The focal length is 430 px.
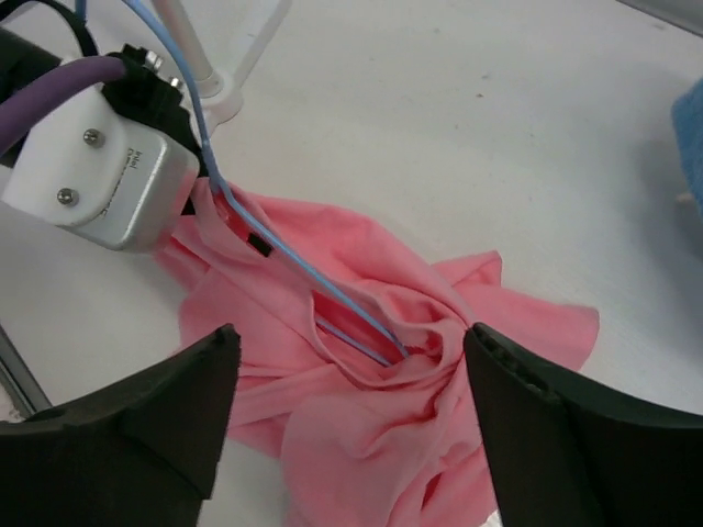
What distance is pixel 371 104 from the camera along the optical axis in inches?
17.85

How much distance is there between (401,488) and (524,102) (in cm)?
37.5

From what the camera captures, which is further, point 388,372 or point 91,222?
point 388,372

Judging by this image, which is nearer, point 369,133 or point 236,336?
point 236,336

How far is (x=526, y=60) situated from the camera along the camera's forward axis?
0.45 metres

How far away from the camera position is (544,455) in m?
0.09

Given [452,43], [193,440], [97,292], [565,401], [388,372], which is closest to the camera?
[565,401]

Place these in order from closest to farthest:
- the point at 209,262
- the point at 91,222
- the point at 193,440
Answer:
the point at 193,440 → the point at 91,222 → the point at 209,262

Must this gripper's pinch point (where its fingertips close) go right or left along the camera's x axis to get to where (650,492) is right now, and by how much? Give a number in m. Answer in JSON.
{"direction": "right", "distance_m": 0.042}

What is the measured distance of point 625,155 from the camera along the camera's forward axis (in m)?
0.40

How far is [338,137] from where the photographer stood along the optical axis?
1.449ft

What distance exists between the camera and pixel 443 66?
1.521 feet

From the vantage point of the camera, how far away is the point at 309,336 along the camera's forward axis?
0.32 metres

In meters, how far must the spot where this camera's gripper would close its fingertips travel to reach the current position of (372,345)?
0.18

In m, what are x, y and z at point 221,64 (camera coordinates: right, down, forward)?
(-0.144, -0.226, 0.476)

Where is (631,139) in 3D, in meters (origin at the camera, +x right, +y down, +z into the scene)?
(0.265, -0.121, 0.402)

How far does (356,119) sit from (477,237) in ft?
0.59

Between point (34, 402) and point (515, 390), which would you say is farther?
point (34, 402)

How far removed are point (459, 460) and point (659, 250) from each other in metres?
0.24

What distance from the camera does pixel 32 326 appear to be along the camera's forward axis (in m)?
0.40

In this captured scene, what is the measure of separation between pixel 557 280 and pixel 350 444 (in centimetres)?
21.5

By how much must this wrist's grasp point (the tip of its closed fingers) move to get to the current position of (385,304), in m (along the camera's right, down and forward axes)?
(0.025, 0.002, 0.150)

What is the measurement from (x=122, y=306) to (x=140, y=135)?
0.31 m

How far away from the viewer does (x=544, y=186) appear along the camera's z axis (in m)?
0.39

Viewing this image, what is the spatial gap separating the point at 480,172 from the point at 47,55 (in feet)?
1.10

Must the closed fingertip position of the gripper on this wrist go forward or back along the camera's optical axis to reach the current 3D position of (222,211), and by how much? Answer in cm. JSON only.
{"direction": "forward", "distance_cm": 11.1}

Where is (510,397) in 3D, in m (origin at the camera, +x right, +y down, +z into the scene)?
(0.038, 0.031, 0.104)
